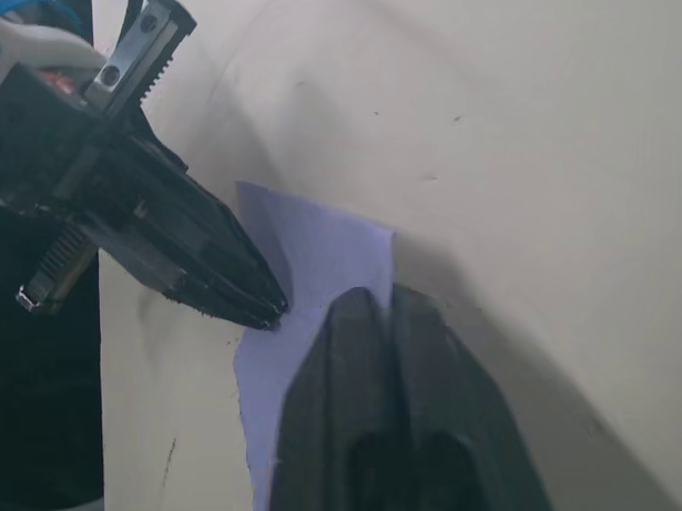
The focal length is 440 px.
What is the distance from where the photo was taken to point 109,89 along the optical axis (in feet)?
0.436

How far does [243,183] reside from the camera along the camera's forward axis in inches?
6.51

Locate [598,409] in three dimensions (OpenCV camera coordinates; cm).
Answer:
(4.5, 2.7, 7.5)

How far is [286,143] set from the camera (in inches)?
6.11

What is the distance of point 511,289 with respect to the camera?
3.52 inches

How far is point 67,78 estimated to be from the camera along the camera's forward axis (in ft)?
0.445

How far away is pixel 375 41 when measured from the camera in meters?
0.139

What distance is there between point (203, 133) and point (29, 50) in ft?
0.270

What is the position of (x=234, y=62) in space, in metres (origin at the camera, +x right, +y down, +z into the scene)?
(-0.050, -0.090, 0.201)

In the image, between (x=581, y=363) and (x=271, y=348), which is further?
(x=271, y=348)

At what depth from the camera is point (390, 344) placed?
0.072m

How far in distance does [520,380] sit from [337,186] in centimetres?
7.3

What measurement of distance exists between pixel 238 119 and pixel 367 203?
0.306ft

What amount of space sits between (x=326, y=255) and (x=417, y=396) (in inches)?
2.47

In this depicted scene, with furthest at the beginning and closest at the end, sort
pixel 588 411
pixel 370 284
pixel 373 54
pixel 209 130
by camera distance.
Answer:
pixel 209 130 → pixel 373 54 → pixel 370 284 → pixel 588 411

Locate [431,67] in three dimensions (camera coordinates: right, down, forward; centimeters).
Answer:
(2.5, -5.2, 12.0)

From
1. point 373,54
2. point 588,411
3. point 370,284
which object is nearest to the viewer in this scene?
point 588,411

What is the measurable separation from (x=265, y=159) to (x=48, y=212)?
72mm

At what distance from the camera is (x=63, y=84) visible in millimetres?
131

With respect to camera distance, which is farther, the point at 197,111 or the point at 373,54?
the point at 197,111

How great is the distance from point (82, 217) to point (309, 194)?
7.1 centimetres

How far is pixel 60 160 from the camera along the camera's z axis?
0.410 feet

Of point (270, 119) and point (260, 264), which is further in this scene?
point (270, 119)
